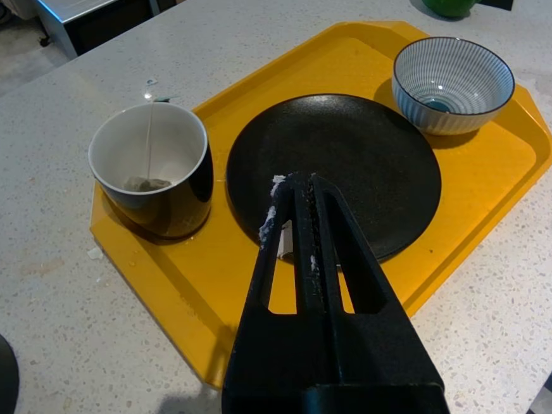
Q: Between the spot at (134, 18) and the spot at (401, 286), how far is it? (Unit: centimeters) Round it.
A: Just about 173 cm.
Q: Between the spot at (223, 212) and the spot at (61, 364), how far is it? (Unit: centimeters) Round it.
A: Just about 18 cm.
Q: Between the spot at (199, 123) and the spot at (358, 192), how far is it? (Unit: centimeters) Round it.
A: Just about 17 cm.
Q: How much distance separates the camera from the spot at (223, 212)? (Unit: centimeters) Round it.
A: Somewhere near 39 cm.
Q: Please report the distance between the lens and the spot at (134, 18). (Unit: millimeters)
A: The depth is 1697 mm.
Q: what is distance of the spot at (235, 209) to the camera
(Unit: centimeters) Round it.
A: Depth: 37 cm.
